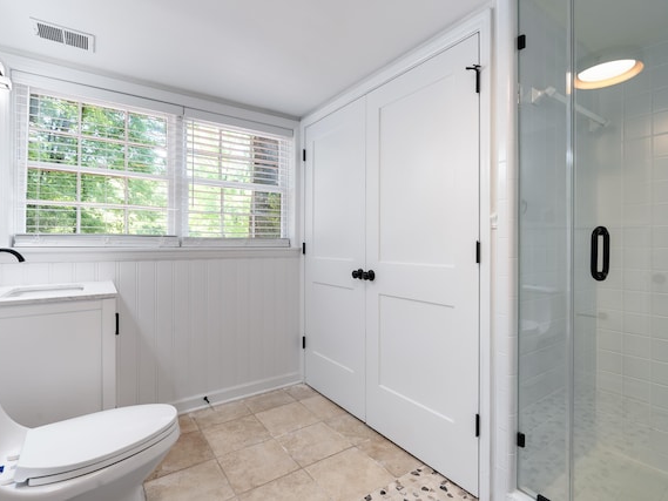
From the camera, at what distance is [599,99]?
1.48 meters

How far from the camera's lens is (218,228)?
105 inches

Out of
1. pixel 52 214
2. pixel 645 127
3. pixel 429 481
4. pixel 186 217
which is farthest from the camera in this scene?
pixel 186 217

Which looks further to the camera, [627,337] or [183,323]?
[183,323]

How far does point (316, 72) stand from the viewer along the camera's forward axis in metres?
2.22

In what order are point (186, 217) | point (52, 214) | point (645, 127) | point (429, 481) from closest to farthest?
point (645, 127)
point (429, 481)
point (52, 214)
point (186, 217)

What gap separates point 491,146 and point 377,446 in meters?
1.78

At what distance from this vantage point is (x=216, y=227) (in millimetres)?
2669

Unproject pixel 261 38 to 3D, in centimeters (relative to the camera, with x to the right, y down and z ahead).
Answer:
(-38, -112, 185)

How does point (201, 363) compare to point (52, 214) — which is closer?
point (52, 214)

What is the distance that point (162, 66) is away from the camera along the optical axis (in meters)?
2.15

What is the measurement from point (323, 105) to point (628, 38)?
1.85 metres

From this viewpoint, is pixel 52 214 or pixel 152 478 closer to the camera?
pixel 152 478

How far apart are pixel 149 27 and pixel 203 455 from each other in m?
2.29

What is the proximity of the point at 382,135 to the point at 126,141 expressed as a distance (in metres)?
1.68

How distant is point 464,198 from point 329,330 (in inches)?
58.4

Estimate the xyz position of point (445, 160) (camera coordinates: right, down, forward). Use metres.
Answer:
(0.58, -0.47, 1.79)

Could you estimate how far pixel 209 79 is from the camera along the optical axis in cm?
231

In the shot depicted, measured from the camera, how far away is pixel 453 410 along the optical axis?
175 cm

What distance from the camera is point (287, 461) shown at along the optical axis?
1922 mm

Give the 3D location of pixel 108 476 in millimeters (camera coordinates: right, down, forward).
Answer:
(-761, 766, 1188)

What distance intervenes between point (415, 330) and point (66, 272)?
2.08 metres

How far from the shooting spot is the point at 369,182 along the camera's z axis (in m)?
2.27
